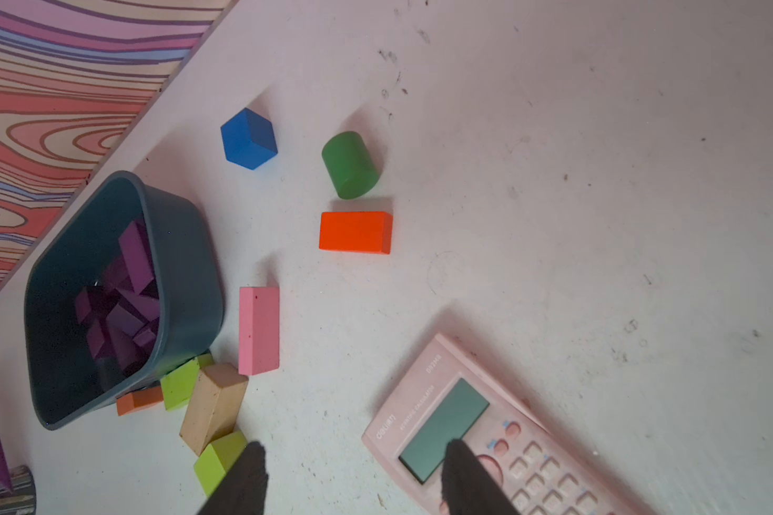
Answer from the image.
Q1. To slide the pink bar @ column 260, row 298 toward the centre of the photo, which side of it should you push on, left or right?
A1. left

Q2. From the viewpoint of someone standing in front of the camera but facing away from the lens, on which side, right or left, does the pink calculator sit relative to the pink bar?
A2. right

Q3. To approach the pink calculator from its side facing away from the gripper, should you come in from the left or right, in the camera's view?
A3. right

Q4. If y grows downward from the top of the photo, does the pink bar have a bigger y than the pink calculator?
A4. no

